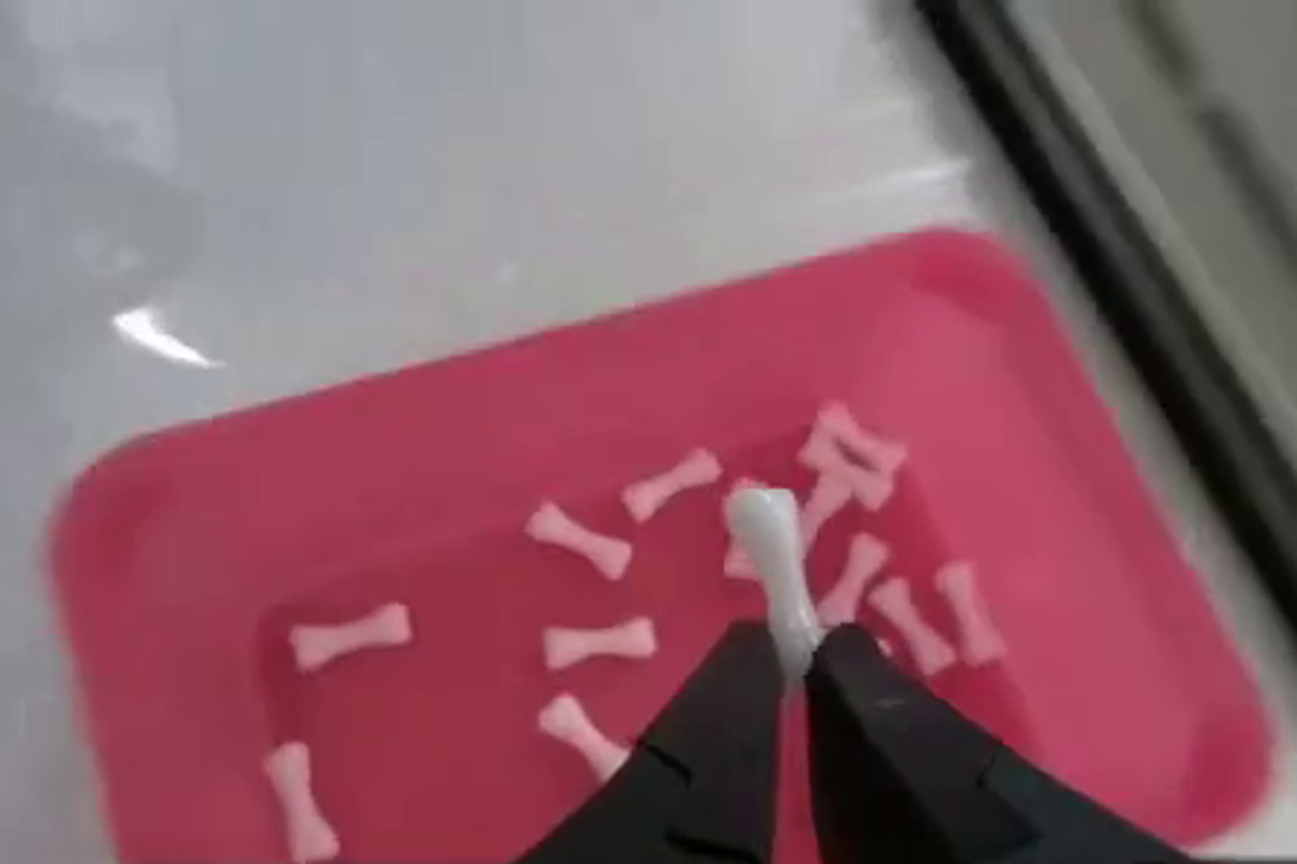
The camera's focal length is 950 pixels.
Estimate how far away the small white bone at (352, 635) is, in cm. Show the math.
True size ≈ 2.4 cm
Edges: (294, 651), (407, 621)
Size in pixels = √((407 − 294)² + (651 − 621)²) = 117 px
Depth = focal length × true size / size in pixels = 950 × 2.4 / 117 = 19.5 cm
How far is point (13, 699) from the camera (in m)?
0.20
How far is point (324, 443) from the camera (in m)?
0.17
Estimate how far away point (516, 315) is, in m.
0.25
